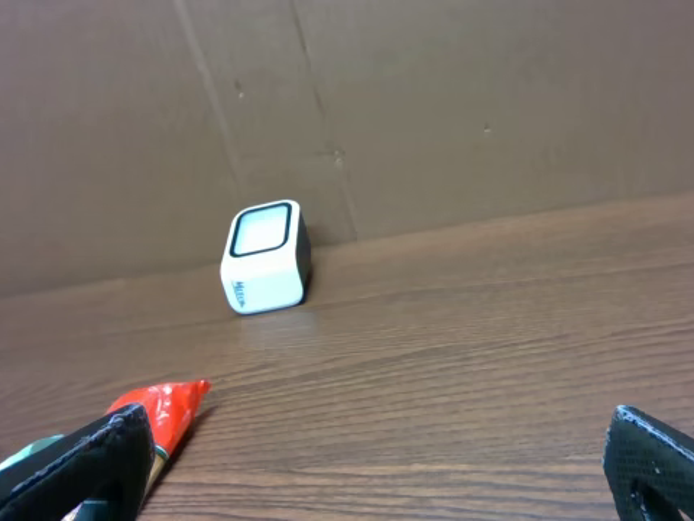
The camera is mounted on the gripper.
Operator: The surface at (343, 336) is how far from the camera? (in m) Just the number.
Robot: 0.464
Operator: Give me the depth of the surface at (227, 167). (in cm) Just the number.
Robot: 66.7
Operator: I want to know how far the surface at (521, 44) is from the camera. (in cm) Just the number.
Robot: 51.7
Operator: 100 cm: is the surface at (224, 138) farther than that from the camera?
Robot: No.
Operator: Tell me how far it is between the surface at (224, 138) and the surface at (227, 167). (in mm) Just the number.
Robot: 40
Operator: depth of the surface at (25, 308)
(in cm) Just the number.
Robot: 77.0
